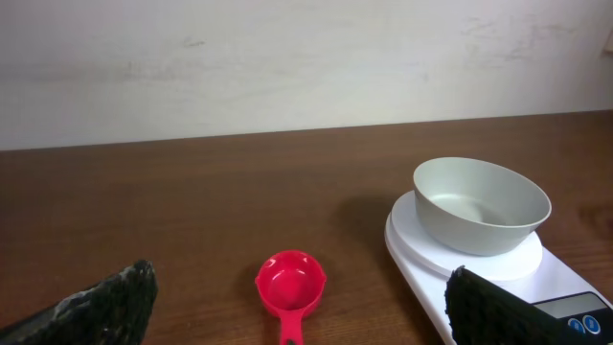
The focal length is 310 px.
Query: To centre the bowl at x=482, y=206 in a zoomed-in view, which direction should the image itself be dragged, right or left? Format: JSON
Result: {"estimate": "left"}
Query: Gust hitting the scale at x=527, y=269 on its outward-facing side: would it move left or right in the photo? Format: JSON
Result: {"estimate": "left"}
